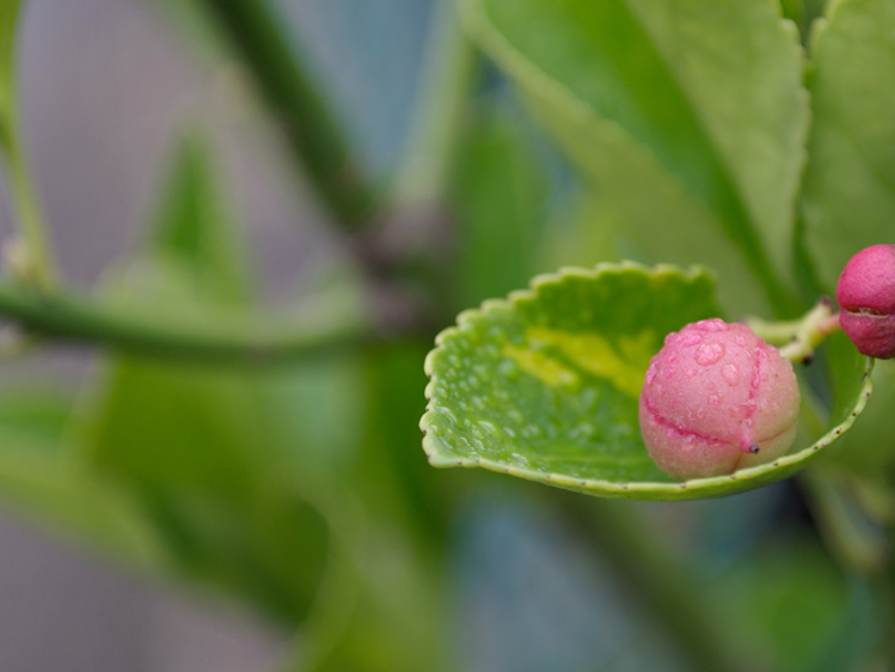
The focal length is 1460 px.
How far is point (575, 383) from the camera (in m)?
0.09
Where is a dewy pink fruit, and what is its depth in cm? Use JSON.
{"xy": [717, 401], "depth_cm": 8.1}
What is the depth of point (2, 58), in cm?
11.9
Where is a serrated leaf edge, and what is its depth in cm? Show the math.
Pixel: (610, 485)
Edge pixels: (425, 367), (825, 447)
Size in pixels = sqrt((825 - 425)^2 + (447 - 367)^2) = 408 px
Actual size: about 2.2 cm
Distance from the camera = focal length * actual size / size in pixels = 1460 * 2.2 / 408 = 7.9 cm
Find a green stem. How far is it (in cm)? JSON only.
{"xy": [800, 331], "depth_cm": 8.9}
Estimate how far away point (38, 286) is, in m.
0.12
